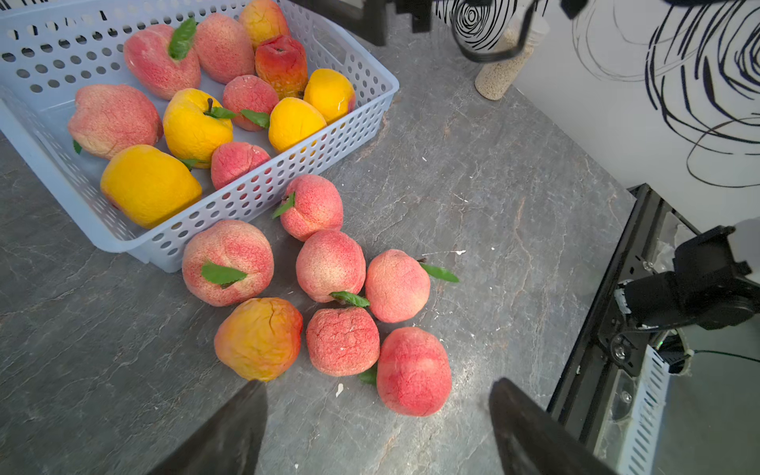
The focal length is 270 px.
Query: The light blue perforated basket seen at <284, 177>: nearer than 100 millimetres to the end effector's fingertips?
Result: no
Query: After a 140 millimetres push forward along its pointing axis, is the end effector still shy of the orange-yellow peach seen at <258, 336>?
Result: no
Query: Relative to where the hand is now, is the orange-yellow peach seen at <258, 336> left or right?
Result: left
